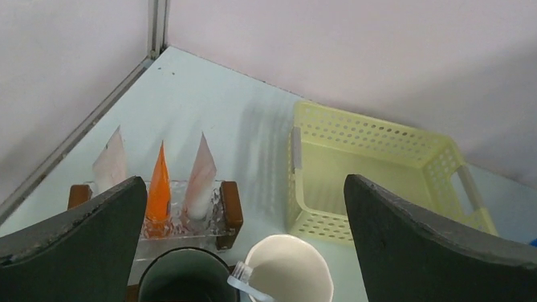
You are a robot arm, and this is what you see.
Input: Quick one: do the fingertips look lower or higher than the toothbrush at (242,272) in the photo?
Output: Higher.
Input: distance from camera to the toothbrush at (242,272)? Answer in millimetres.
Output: Around 239 millimeters.
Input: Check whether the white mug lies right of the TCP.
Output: Yes.
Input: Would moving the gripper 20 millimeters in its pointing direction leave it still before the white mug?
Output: Yes.
